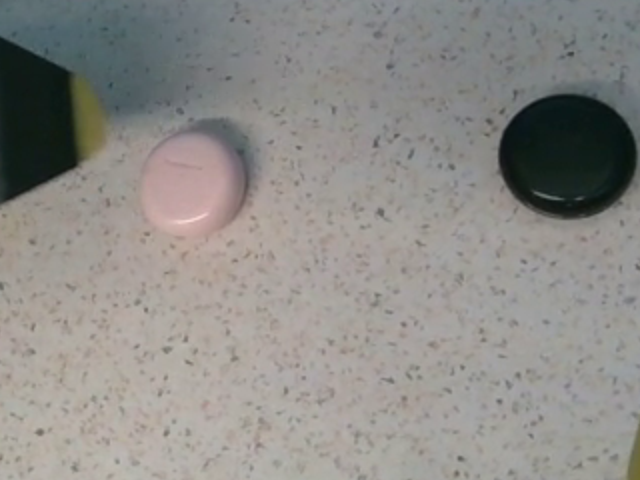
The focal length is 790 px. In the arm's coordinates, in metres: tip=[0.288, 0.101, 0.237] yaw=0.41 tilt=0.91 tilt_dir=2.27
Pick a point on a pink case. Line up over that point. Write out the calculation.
Pink case: pixel (193, 181)
Going straight down, the gripper lands at: (451, 469)
Error right in the picture ≈ -0.096 m
Error up in the picture ≈ 0.120 m
Picture right, in the arm's axes = (cos(yaw), sin(yaw)) = (cos(0.41), sin(0.41)) = (0.917, 0.399)
Picture up, in the arm's axes = (-sin(yaw), cos(yaw)) = (-0.399, 0.917)
Move = error right * picture right + error up * picture up = -0.096 * (0.917, 0.399) + 0.120 * (-0.399, 0.917) = (-0.136, 0.072) m
Goal = tip + move = (0.288, 0.101) + (-0.136, 0.072) = (0.152, 0.173) m
Distance to move = sqrt((-0.136)^2 + 0.072^2) = 0.154 m
Lined up before moving (within 0.02 m)? 0.154 >= 0.02, so no
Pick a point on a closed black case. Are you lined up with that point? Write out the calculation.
Closed black case: pixel (567, 155)
Going straight down, the gripper lands at: (451, 469)
Error right in the picture ≈ 0.057 m
Error up in the picture ≈ 0.109 m
Picture right, in the arm's axes = (cos(yaw), sin(yaw)) = (cos(0.41), sin(0.41)) = (0.917, 0.399)
Picture up, in the arm's axes = (-sin(yaw), cos(yaw)) = (-0.399, 0.917)
Move = error right * picture right + error up * picture up = 0.057 * (0.917, 0.399) + 0.109 * (-0.399, 0.917) = (0.009, 0.123) m
Goal = tip + move = (0.288, 0.101) + (0.009, 0.123) = (0.297, 0.224) m
Distance to move = sqrt(0.009^2 + 0.123^2) = 0.123 m
Lined up (within 0.02 m)? 0.123 >= 0.02, so no
